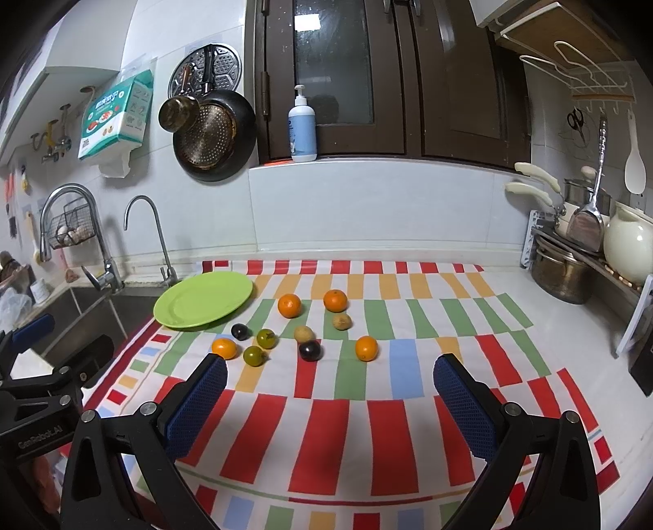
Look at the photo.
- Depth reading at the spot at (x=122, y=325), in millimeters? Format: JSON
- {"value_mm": 425}
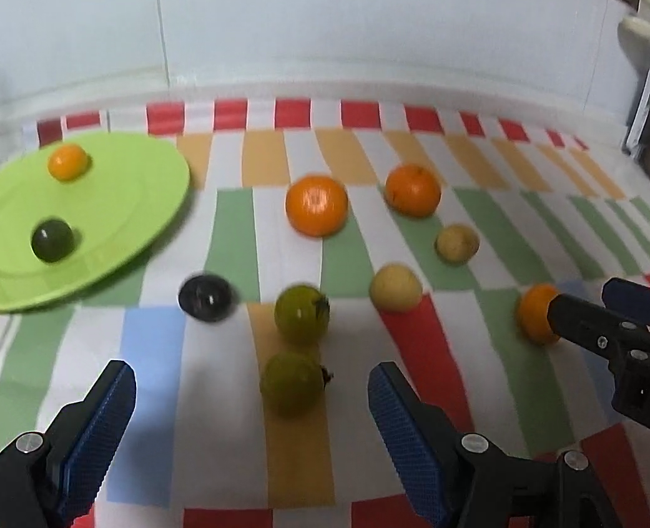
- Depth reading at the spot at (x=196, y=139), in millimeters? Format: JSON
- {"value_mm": 343}
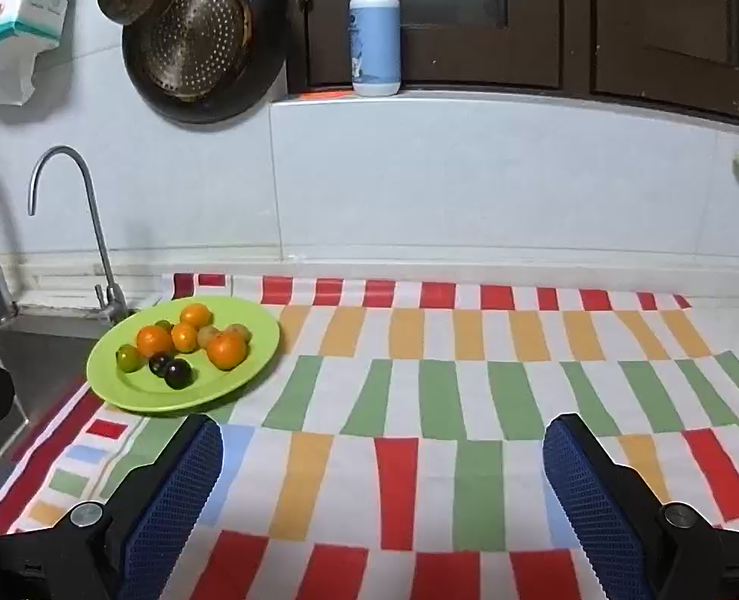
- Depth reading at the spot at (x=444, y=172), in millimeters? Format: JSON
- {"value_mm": 540}
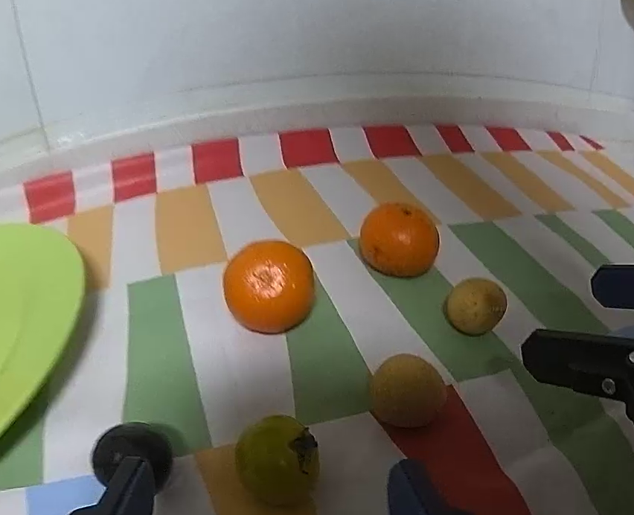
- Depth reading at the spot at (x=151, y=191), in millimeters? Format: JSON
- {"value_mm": 324}
